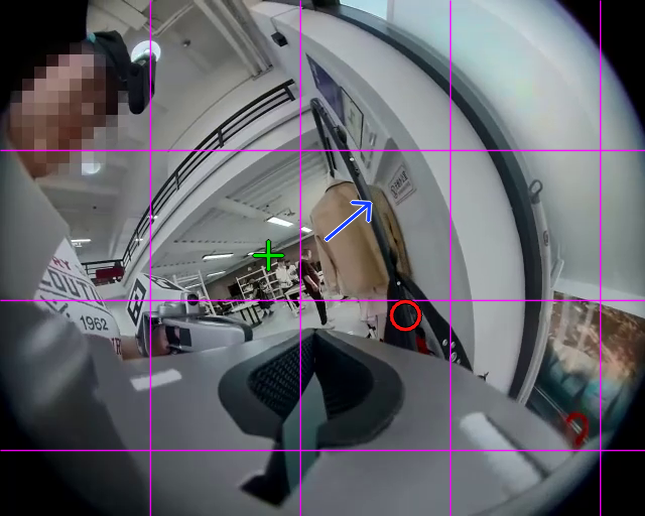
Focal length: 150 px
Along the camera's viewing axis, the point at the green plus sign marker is 564.5 centimetres out.
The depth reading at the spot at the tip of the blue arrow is 31.7 centimetres.
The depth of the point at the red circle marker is 30.9 centimetres.
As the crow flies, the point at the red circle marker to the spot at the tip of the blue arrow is 26.8 centimetres.
